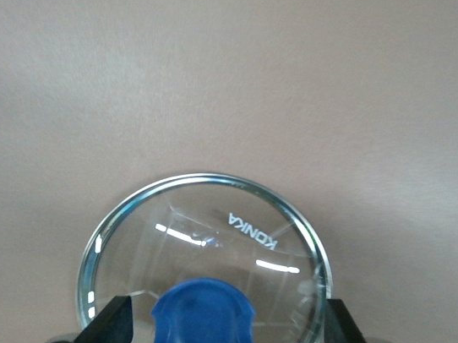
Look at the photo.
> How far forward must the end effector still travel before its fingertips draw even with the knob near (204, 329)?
0.015 metres
